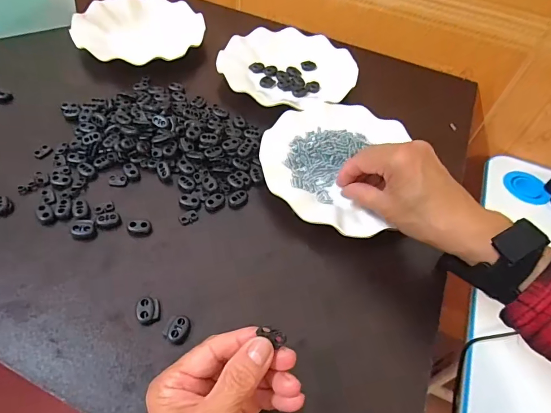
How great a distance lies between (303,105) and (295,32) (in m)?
0.18

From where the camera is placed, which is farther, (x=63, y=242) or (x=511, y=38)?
(x=511, y=38)

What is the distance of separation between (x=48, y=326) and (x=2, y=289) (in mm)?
55

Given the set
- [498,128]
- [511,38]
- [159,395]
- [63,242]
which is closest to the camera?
[159,395]

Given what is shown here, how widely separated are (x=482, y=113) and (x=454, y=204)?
1.347 ft

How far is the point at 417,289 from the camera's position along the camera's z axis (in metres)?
0.35

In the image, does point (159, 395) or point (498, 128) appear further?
point (498, 128)

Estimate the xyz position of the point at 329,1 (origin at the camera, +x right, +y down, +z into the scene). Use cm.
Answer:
(8.7, -33.0, 60.1)

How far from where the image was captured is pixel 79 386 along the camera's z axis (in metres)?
0.26

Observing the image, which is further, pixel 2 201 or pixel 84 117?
pixel 84 117

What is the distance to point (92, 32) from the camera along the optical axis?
1.717 feet

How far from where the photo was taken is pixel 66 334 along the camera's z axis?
27.8 centimetres

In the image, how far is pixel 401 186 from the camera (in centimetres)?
30.5

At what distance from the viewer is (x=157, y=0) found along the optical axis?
585mm

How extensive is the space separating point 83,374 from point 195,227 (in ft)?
0.50

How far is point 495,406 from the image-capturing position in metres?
0.39

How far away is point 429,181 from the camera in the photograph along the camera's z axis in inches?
11.64

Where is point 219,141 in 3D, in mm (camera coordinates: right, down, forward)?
(-63, -72, 411)

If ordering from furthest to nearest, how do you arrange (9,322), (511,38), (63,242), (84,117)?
(511,38)
(84,117)
(63,242)
(9,322)

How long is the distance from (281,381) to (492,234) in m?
0.18

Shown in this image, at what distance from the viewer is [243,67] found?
51.7 cm

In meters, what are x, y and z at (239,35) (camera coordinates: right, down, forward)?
(-0.054, -0.253, 0.546)

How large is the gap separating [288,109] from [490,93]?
1.166 ft
